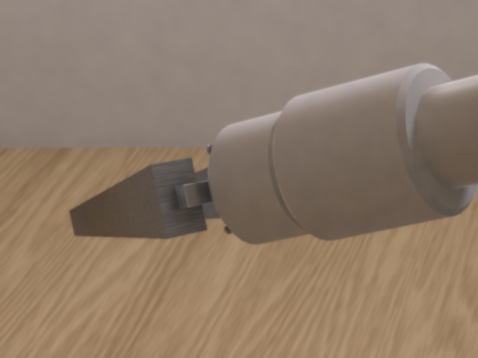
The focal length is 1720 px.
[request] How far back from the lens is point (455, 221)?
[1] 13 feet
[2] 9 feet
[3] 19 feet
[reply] 2
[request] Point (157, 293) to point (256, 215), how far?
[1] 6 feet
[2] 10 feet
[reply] 1
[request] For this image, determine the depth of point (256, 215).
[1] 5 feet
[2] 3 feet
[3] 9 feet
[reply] 2
